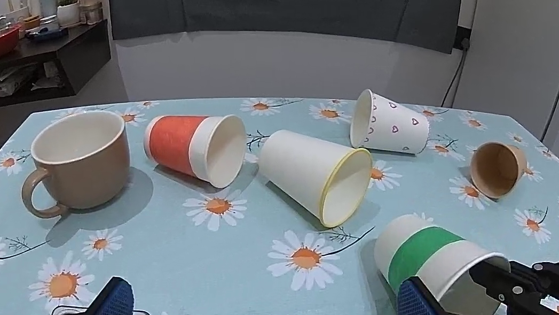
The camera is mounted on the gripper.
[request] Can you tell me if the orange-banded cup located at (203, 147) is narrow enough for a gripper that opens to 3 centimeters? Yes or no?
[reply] No
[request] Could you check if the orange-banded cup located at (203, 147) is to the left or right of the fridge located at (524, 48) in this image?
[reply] left
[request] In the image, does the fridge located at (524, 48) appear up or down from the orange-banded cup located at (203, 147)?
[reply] up
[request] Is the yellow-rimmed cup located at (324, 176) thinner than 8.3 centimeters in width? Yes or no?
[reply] Yes
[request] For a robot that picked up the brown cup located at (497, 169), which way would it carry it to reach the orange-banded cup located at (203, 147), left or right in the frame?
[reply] left
